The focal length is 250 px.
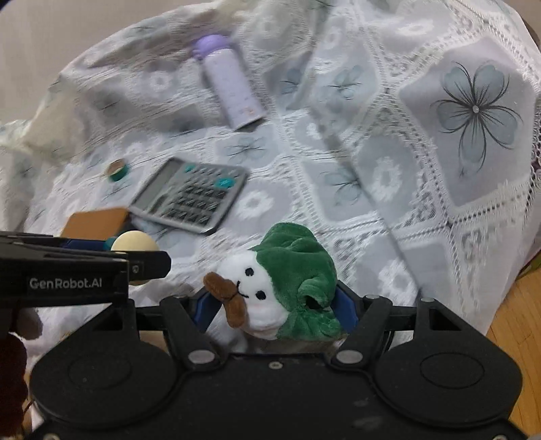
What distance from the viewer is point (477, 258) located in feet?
0.480

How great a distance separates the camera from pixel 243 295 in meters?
0.117

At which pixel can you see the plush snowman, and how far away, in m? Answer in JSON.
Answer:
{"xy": [281, 284], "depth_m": 0.119}

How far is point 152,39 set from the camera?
0.337m

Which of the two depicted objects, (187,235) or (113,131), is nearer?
(187,235)

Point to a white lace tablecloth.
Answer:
(473,152)

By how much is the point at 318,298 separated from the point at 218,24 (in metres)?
0.493

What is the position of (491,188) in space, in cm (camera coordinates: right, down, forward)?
(14.9, -2.5, 12.7)

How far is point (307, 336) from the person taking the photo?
4.48 inches

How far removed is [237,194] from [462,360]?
11.47 inches

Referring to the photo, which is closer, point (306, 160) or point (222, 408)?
point (222, 408)

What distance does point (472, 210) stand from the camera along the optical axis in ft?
0.483

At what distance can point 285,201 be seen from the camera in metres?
0.284

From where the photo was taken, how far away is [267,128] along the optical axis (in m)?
0.409

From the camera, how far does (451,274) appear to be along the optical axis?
0.171 m

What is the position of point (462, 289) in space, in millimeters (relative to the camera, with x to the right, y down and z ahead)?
(150, 52, 160)

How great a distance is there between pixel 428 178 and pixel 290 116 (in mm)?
294

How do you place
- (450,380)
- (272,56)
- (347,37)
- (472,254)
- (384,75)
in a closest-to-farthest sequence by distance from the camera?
(450,380) < (472,254) < (384,75) < (347,37) < (272,56)

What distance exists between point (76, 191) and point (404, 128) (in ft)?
1.899
